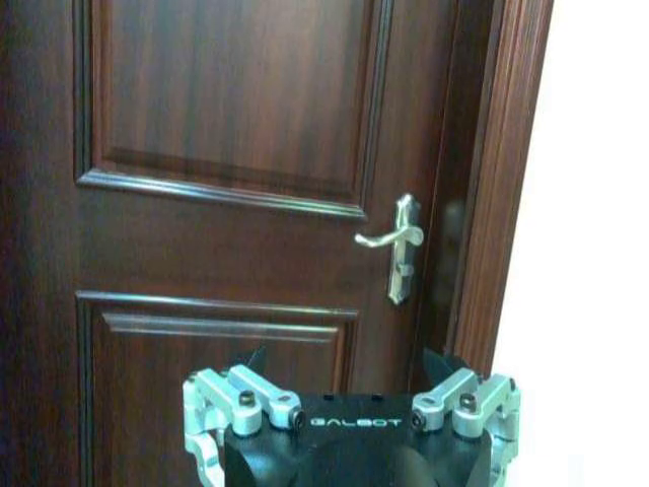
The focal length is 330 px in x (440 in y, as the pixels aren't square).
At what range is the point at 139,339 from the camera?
0.555m

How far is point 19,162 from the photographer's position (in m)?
0.479

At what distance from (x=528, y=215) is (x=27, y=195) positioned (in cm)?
77.8

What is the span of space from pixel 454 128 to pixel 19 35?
2.126 ft

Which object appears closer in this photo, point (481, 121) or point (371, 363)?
point (481, 121)

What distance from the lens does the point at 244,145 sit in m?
0.543

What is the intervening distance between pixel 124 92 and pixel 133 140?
53mm

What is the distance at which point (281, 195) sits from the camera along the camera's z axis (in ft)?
1.860

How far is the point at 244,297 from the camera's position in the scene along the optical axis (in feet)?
1.907

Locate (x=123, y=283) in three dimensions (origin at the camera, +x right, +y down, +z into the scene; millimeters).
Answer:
(-340, 49, 536)

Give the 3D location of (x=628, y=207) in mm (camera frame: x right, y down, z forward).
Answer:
(480, -43, 537)

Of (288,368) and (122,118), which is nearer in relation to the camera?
(122,118)

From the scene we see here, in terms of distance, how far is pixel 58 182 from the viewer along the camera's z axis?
494mm

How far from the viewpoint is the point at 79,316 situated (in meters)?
0.530

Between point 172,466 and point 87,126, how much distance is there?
0.459 m

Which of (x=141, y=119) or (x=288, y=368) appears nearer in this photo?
(x=141, y=119)

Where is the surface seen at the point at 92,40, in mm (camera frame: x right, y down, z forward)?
(-345, -219, 475)

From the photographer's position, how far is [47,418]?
545mm

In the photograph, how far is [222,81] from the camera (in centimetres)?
52.2

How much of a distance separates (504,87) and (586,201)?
0.707 ft

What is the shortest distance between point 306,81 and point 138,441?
556 mm
